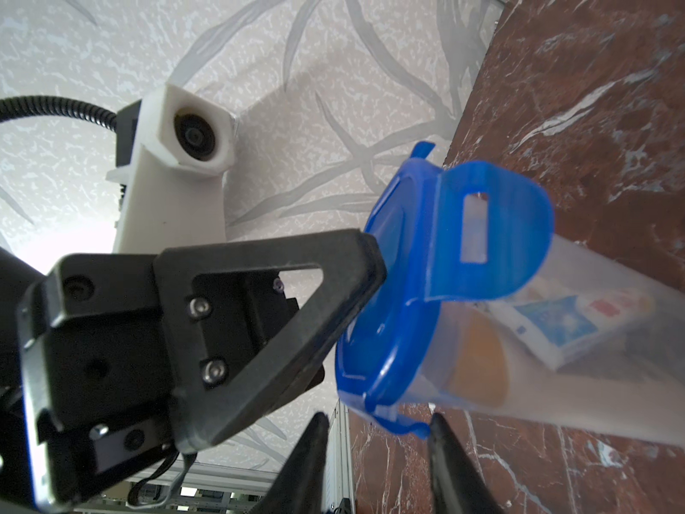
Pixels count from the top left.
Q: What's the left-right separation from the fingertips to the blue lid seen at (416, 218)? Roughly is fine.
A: Roughly 1 centimetre to the right for the blue lid seen at (416, 218).
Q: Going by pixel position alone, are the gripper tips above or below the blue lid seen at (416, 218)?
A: The gripper tips appear below the blue lid seen at (416, 218) in the photo.
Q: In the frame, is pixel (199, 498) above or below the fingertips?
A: Pixel (199, 498) appears below the fingertips in the frame.
